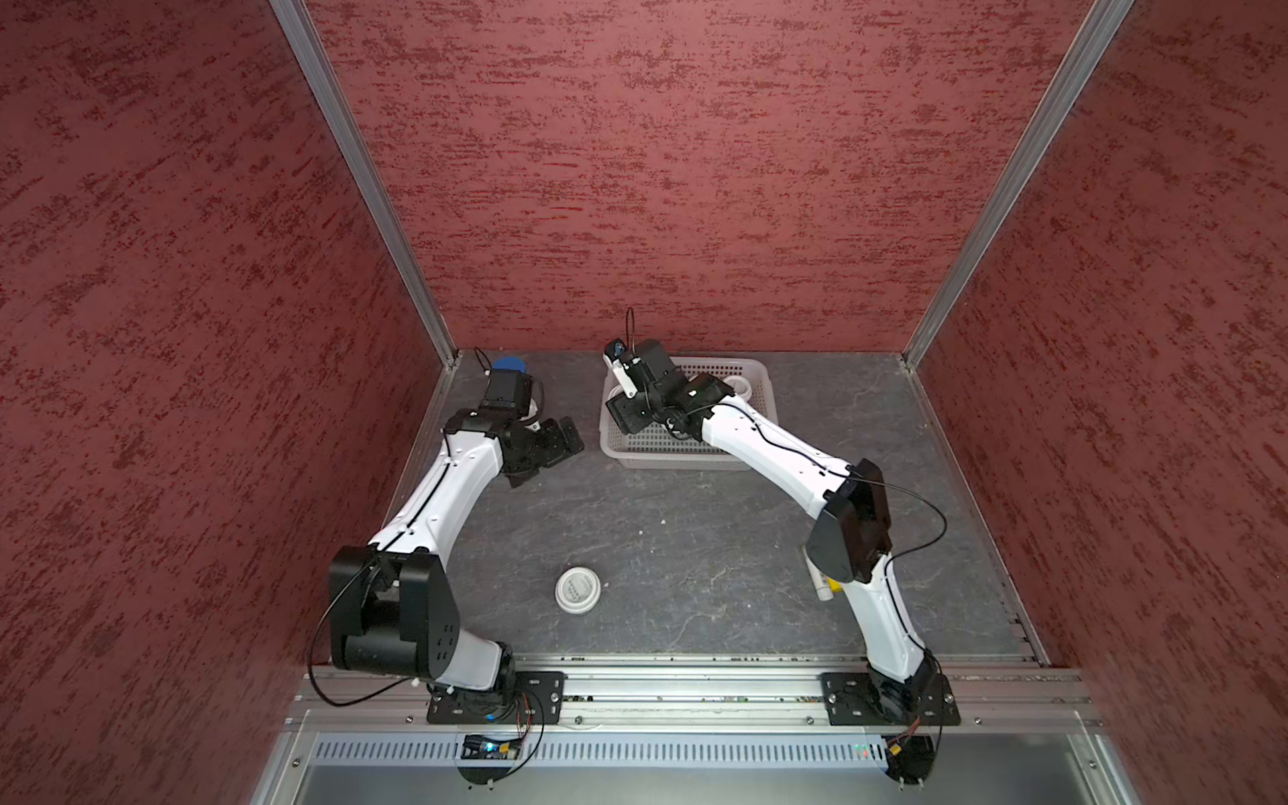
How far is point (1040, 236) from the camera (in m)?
0.865
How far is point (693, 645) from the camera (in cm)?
81.0
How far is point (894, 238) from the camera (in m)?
1.024
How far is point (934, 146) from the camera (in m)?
0.874
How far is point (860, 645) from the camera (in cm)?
81.1
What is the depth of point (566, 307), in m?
1.160
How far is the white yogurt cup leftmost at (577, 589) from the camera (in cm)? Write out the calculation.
Edge pixels: (554, 598), (600, 580)
Physical size ≈ 7.6 cm
Size in pixels = √((600 − 554)² + (598 − 580)²) = 49 px
Focal length ≈ 490 px
Depth = focal length × physical size ÷ size in pixels = 490 × 7.6 ÷ 49 = 76.0 cm
